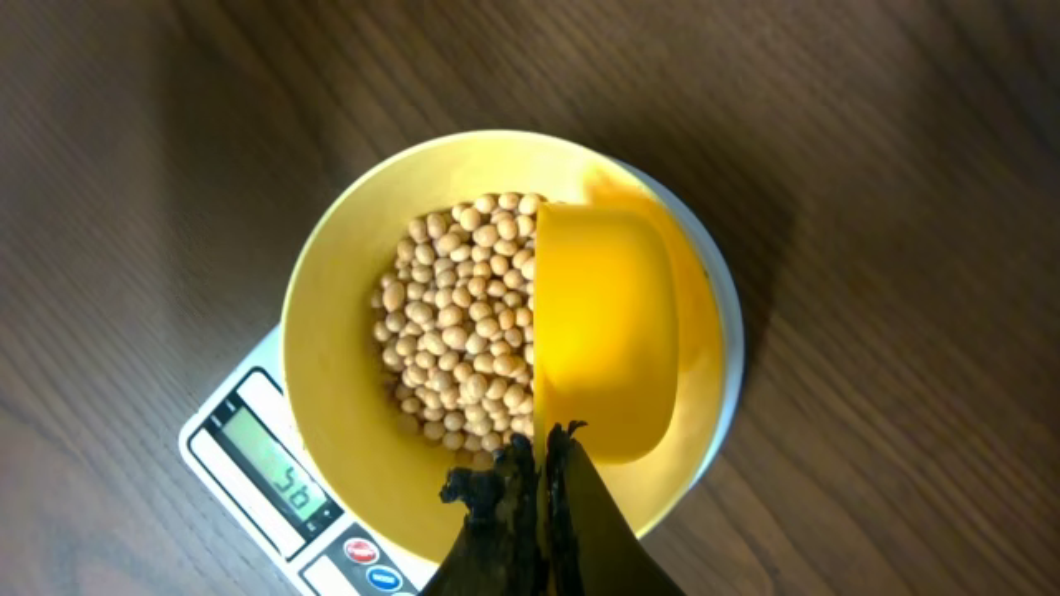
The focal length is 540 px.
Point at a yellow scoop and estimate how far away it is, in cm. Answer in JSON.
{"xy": [605, 307], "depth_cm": 11.5}
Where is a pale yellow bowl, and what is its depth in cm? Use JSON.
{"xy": [381, 469], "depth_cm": 16.3}
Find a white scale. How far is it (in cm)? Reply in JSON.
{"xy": [244, 454], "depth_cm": 22.2}
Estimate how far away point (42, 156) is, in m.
0.240
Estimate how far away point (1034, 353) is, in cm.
20.5
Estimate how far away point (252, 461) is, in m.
0.222
